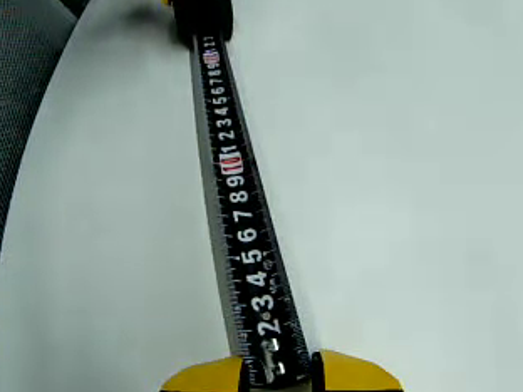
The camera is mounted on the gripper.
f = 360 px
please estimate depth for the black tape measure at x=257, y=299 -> 13.0 cm
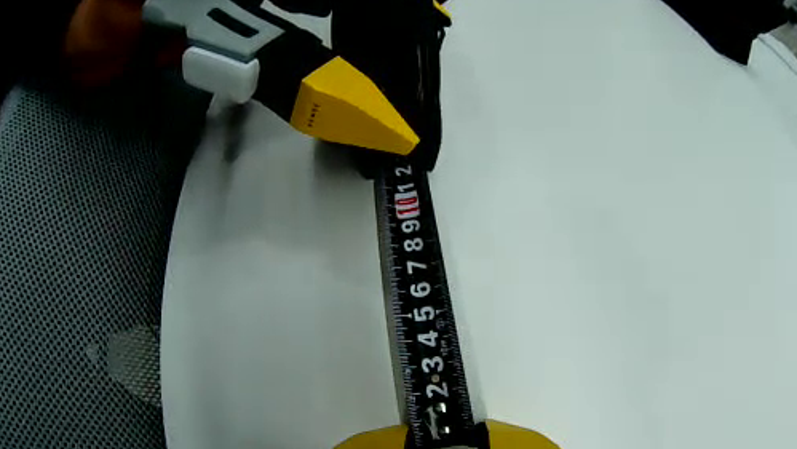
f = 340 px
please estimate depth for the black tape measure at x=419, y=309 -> 11.9 cm
